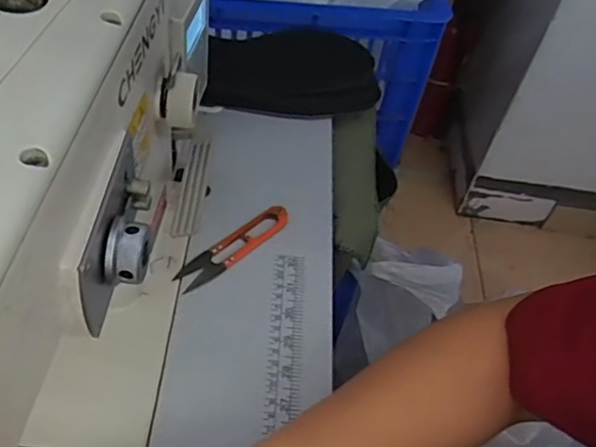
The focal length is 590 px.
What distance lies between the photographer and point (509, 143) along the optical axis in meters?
1.477

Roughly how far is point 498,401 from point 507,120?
1.176m

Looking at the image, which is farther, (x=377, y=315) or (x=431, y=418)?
(x=377, y=315)

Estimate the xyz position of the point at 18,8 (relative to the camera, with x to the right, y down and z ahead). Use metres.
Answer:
(-0.145, -0.111, 0.306)

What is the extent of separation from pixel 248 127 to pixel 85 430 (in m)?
0.344

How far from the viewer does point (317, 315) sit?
1.576 feet

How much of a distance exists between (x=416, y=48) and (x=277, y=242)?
14.10 inches

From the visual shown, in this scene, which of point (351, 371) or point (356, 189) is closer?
point (356, 189)

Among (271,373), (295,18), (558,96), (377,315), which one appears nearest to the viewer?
(271,373)

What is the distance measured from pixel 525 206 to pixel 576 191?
0.133 metres

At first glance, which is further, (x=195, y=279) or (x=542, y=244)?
(x=542, y=244)

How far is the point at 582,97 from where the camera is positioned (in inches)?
53.80

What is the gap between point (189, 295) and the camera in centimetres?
47.1

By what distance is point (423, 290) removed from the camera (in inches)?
38.16

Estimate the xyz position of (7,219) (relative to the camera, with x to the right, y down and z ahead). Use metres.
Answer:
(-0.110, -0.002, 0.223)

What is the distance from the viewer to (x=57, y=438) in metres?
0.388

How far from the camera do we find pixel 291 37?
669 mm

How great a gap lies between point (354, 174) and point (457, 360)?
29.8cm

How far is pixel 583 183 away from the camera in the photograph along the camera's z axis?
1.560 metres

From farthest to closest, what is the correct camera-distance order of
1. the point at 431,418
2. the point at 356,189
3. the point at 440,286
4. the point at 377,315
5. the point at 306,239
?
1. the point at 377,315
2. the point at 440,286
3. the point at 356,189
4. the point at 306,239
5. the point at 431,418

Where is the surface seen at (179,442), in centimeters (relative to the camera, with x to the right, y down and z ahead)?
(-7.9, 14.7, 39.7)

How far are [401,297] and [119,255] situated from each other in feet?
2.729

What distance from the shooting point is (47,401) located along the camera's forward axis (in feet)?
1.292
